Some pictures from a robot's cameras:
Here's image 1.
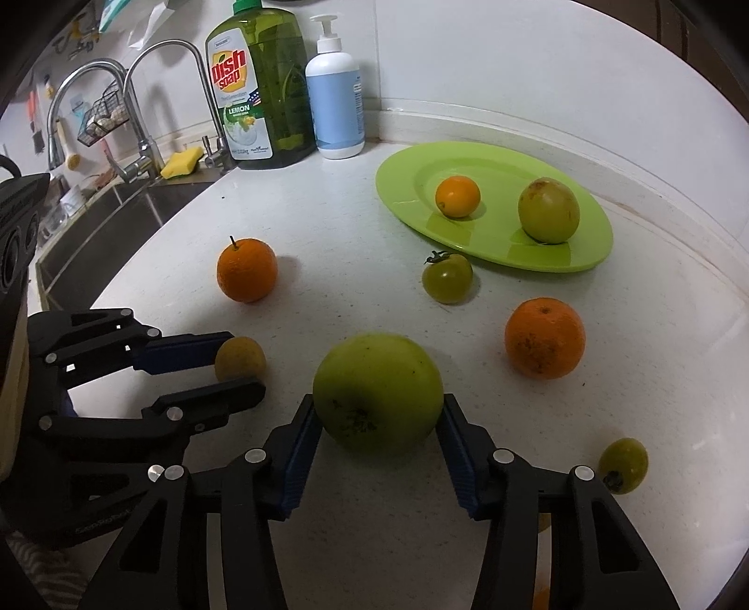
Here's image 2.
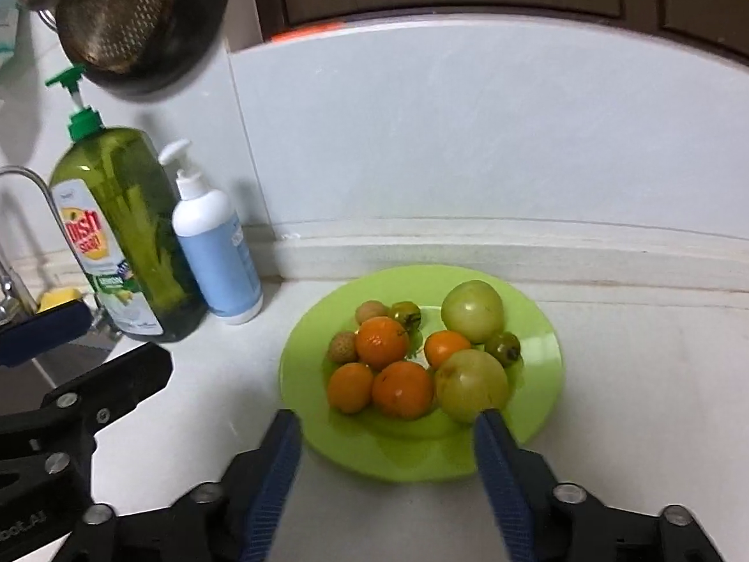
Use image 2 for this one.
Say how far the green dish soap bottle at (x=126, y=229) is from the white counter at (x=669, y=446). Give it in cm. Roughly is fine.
They're about 47 cm apart.
